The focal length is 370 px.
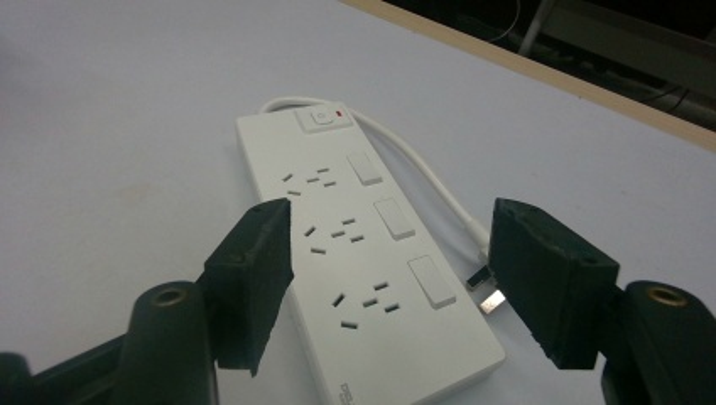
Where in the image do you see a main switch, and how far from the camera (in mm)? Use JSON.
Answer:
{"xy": [321, 120], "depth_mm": 268}

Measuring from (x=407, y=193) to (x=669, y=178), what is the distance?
0.774 feet

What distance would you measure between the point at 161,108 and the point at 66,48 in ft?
0.457

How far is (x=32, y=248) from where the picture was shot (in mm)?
206

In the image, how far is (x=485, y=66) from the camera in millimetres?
404

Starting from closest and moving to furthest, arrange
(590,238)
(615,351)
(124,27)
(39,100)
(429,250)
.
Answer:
(615,351) → (429,250) → (590,238) → (39,100) → (124,27)

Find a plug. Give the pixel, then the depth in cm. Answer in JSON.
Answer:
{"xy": [488, 301], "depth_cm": 20.8}

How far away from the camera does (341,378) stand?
0.156 m

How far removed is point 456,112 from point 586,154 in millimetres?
119

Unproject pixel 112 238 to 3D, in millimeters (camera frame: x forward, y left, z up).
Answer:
(216, 145, -22)

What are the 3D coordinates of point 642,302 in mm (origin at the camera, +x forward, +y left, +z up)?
(62, -49, -17)

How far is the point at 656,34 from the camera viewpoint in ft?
3.826

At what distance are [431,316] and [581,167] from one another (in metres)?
0.217

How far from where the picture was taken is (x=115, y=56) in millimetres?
344

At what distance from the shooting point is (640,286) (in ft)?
0.218

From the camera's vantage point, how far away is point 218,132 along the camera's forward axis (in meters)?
0.288

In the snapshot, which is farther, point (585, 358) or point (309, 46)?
point (309, 46)

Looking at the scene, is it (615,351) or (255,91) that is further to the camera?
(255,91)

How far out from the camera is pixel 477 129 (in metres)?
0.327
